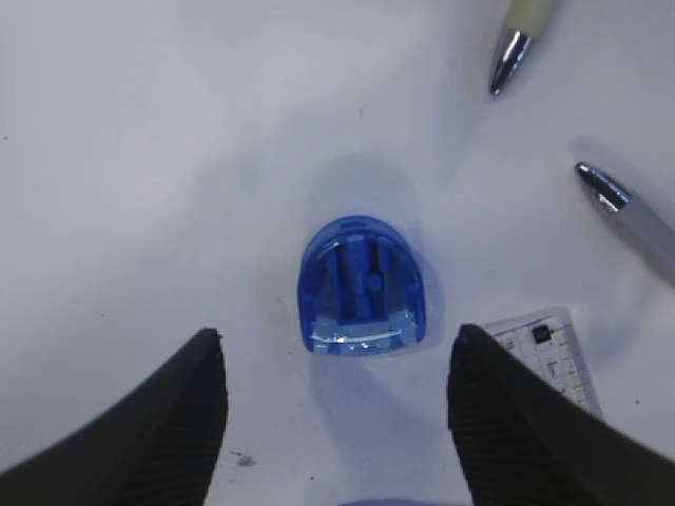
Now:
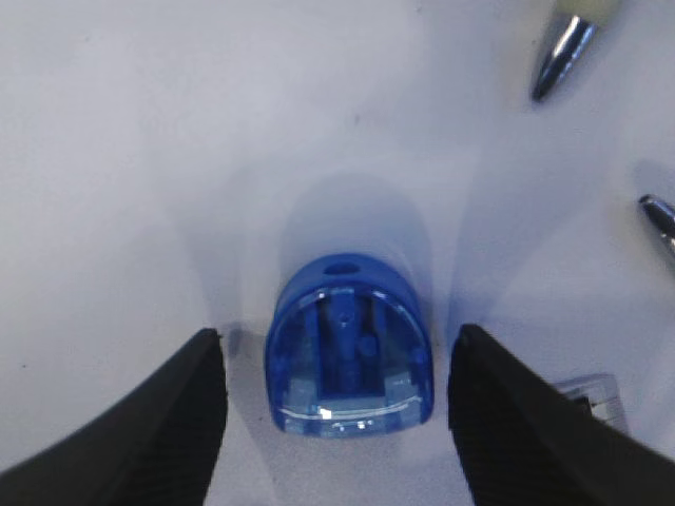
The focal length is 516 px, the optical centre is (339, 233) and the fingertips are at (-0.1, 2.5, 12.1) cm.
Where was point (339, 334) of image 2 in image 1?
[352, 273]
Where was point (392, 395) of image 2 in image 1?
[394, 323]
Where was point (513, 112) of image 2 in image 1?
[476, 103]
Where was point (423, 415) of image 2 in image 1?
[418, 338]
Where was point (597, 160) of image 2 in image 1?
[542, 137]
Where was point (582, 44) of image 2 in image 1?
[524, 51]
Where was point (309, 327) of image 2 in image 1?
[330, 267]
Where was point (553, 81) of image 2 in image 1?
[504, 79]
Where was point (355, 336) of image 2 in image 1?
[365, 274]
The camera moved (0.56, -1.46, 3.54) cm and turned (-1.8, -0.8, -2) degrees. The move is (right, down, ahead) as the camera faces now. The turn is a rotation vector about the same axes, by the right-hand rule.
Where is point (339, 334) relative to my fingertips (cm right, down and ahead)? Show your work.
Same point in image 1: (352, 273)
Lens distortion: small
With the camera's turn undone = (352, 273) rotated by (1.8, 0.8, 2) degrees = (358, 257)
Disparity in y = 257 - 334 = -77 px
Pixels from centre = 257 - 233 = 24 px
Depth = (focal length * move down - pixels from centre * move ahead) / disparity = (516 * (-1.46) - 24 * 3.54) / (-77) = (-753.36 - 84.96) / (-77) = -838.32 / (-77) = 10.9 cm
Right of the camera = (x - centre x) * depth / focal length = (339 - 339) * 10.9 / 516 = 0.0 cm
Down from the camera = (y - centre y) * depth / focal length = (334 - 233) * 10.9 / 516 = 2.1 cm
Offset = (right, down, depth) - fingertips = (0.0, 2.1, 10.9) - (-0.1, 2.5, 12.1) = (0.1, -0.4, -1.2) cm
If I closed now, would that point be between the fingertips? yes
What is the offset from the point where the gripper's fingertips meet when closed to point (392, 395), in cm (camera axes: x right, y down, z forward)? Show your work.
Same point in image 1: (394, 323)
Lens distortion: small
With the camera's turn undone = (394, 323) rotated by (1.8, 0.8, 2) degrees = (398, 308)
Disparity in y = 308 - 395 = -87 px
Pixels from centre = 308 - 233 = 75 px
Depth = (focal length * move down - pixels from centre * move ahead) / disparity = (516 * (-1.46) - 75 * 3.54) / (-87) = (-753.36 - 265.5) / (-87) = -1018.86 / (-87) = 11.7 cm
Right of the camera = (x - centre x) * depth / focal length = (392 - 339) * 11.7 / 516 = 1.2 cm
Down from the camera = (y - centre y) * depth / focal length = (395 - 233) * 11.7 / 516 = 3.7 cm
Offset = (right, down, depth) - fingertips = (1.2, 3.7, 11.7) - (-0.1, 2.5, 12.1) = (1.3, 1.2, -0.4) cm
If I closed now, would that point be between the fingertips? yes
